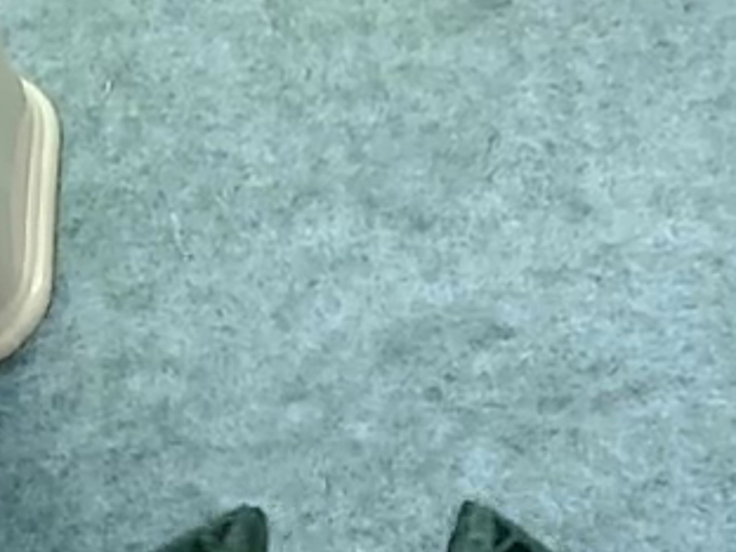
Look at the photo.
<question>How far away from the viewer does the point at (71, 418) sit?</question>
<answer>0.20 m</answer>
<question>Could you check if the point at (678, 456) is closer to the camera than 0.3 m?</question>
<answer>Yes</answer>
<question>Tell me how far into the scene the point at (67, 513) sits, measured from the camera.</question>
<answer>0.20 m</answer>
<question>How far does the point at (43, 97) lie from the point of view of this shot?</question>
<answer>0.23 m</answer>
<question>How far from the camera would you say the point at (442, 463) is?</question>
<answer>0.20 m</answer>
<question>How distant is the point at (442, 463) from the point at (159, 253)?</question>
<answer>0.07 m</answer>
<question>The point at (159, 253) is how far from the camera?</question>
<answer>0.22 m</answer>
